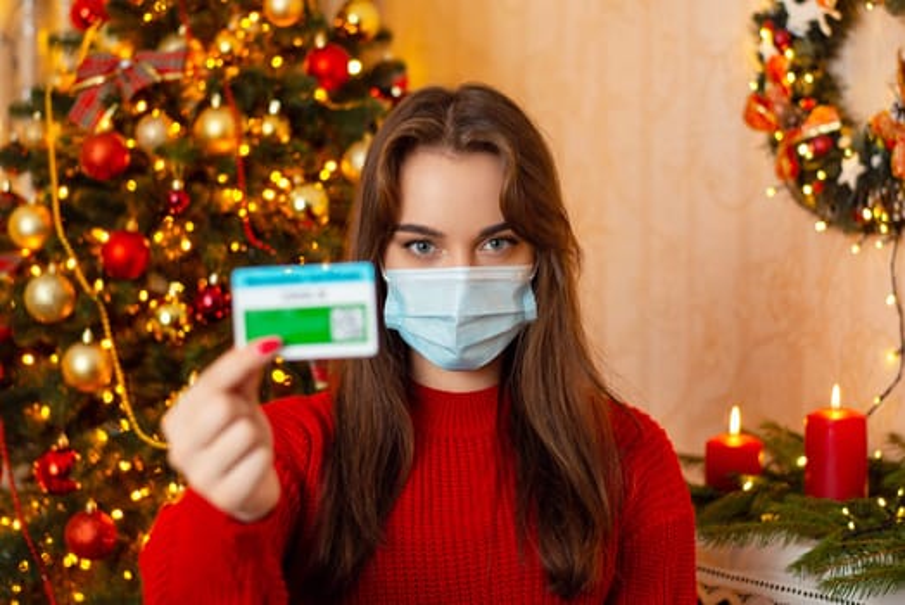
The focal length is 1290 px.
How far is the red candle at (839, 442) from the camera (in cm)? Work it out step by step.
Endpoints: (836, 383), (835, 500)
Actual size ≈ 17.0 cm
Apparent size = √((836 - 835)² + (500 - 383)²) = 117 px
Distance from the camera = focal length × actual size / apparent size = 1290 × 17.0 / 117 = 187.4 cm
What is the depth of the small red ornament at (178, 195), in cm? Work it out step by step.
Endpoints: (177, 179), (178, 215)
Actual size ≈ 6.7 cm
Apparent size = √((178 - 177)² + (215 - 179)²) = 36 px
Distance from the camera = focal length × actual size / apparent size = 1290 × 6.7 / 36 = 240.1 cm
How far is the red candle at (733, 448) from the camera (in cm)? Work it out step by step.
Endpoints: (733, 406), (733, 490)
Actual size ≈ 13.2 cm
Apparent size = 490 - 406 = 84 px
Distance from the camera = focal length × actual size / apparent size = 1290 × 13.2 / 84 = 202.7 cm
